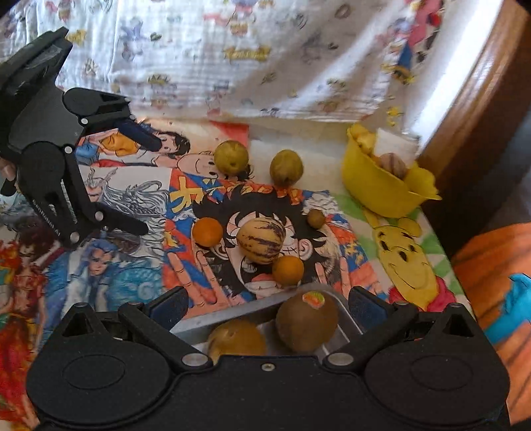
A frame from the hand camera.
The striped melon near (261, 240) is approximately 5.0 centimetres in width.
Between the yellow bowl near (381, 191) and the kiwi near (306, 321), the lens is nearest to the kiwi.
